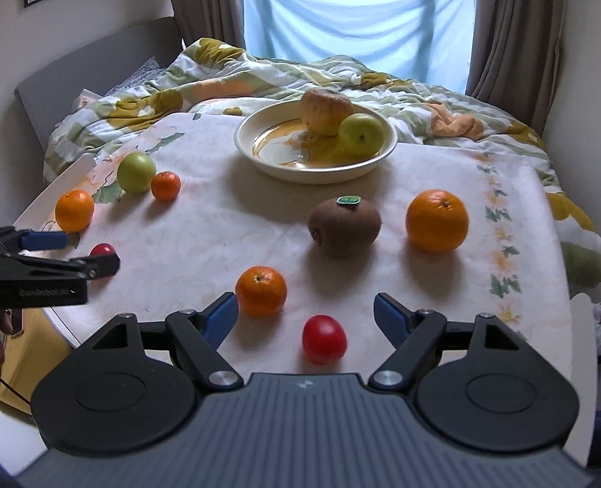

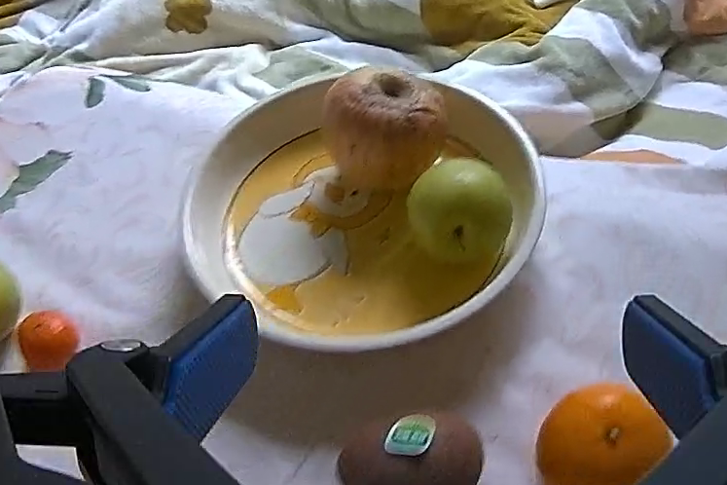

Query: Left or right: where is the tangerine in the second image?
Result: Right
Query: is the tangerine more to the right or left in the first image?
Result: Left
